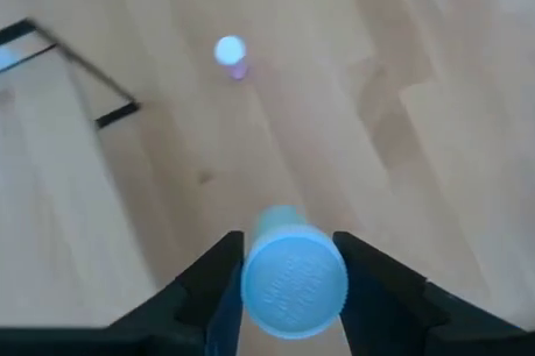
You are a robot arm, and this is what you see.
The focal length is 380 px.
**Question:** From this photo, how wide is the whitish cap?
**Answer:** around 2.4cm

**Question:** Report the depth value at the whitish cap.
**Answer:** around 8.4cm

